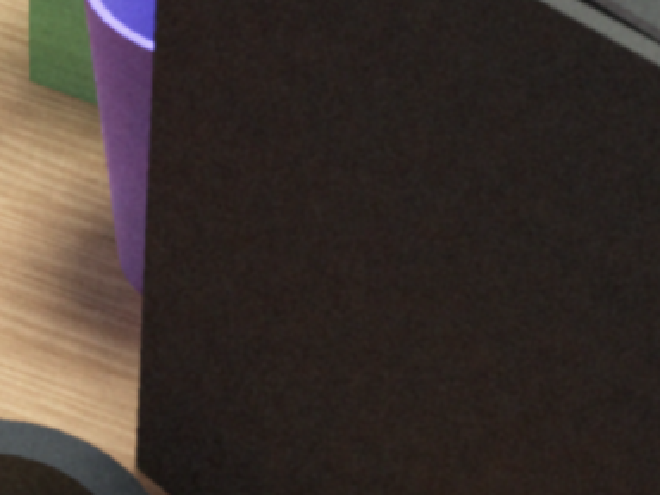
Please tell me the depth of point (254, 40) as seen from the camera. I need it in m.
approx. 0.443 m
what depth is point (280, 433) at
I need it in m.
approx. 0.509 m
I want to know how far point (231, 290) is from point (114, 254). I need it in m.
approx. 0.152 m
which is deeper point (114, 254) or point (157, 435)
point (114, 254)
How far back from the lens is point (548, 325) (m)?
approx. 0.418 m
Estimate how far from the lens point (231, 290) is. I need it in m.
approx. 0.495 m
